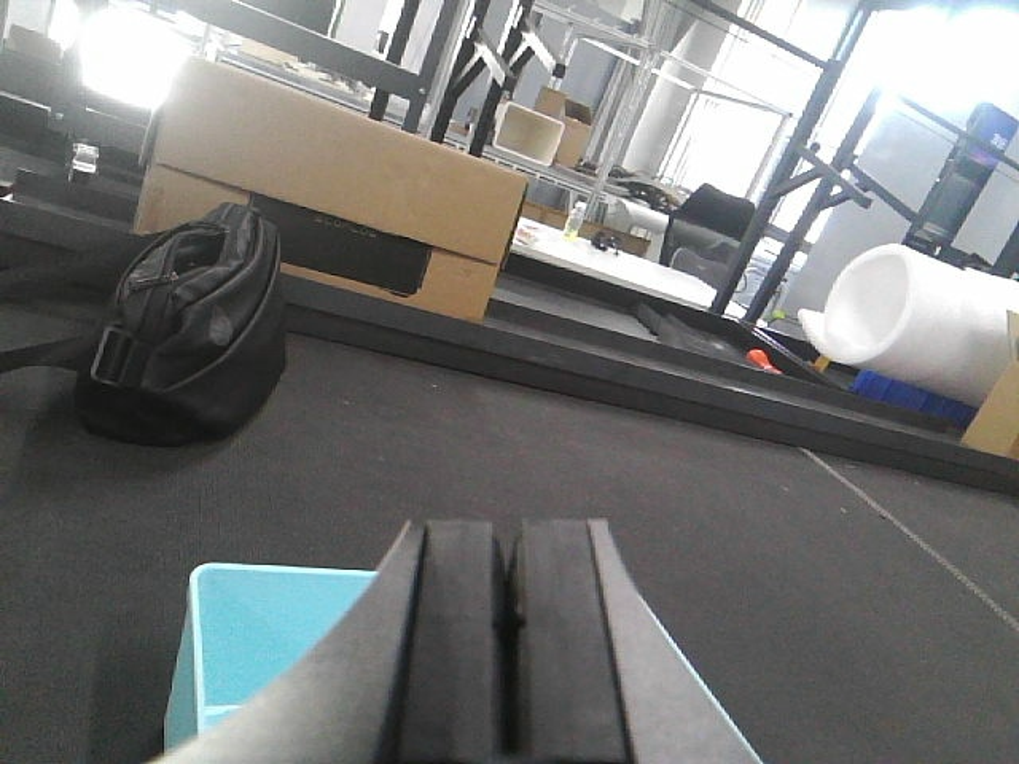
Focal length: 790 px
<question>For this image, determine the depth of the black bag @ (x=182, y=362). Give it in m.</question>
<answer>Approximately 0.680 metres.</answer>
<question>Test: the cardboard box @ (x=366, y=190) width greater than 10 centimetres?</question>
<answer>yes</answer>
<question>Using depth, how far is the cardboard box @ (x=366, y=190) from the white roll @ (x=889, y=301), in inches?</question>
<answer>I get 48.3 inches.</answer>
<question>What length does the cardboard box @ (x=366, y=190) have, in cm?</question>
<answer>My estimate is 50.7 centimetres.</answer>
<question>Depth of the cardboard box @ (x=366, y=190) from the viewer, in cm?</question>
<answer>The cardboard box @ (x=366, y=190) sits about 102.9 centimetres away.</answer>
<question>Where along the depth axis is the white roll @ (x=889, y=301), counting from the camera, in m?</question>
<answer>The camera is 1.707 metres from the white roll @ (x=889, y=301).</answer>
